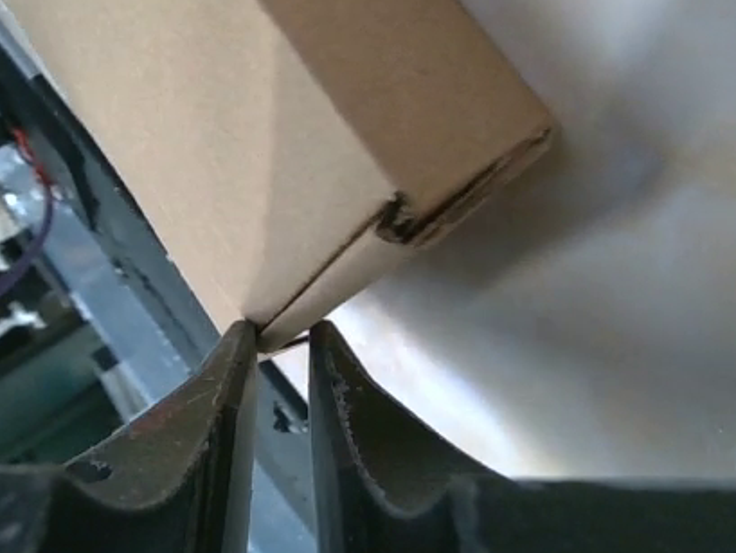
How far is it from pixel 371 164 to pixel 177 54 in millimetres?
43

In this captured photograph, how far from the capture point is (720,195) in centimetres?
7.2

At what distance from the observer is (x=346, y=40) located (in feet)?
0.26

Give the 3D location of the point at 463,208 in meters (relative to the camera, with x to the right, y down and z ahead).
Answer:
(0.011, -0.008, 0.084)

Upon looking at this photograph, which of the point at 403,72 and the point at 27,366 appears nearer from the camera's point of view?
the point at 403,72

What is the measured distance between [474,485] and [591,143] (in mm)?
56

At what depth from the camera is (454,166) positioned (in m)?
0.08

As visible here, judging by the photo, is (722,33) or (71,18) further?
(71,18)

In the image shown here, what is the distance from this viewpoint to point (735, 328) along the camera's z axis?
81 mm

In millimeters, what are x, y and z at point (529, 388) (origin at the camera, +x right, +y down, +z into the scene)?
(27, 19, 124)

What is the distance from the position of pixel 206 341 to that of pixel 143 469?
0.26 m

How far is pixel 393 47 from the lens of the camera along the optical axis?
0.08 meters

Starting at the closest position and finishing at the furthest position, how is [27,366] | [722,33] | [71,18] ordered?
[722,33], [71,18], [27,366]

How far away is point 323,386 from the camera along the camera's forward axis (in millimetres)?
108

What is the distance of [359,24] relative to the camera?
0.08m

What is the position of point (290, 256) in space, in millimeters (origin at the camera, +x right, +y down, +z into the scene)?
(-12, -3, 105)

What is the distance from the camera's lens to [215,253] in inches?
5.25

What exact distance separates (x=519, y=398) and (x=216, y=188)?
0.212 feet

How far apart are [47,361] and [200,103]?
16.545 feet

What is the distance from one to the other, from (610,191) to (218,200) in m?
0.06

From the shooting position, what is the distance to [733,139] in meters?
0.07

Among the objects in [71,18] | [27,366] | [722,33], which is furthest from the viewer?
[27,366]
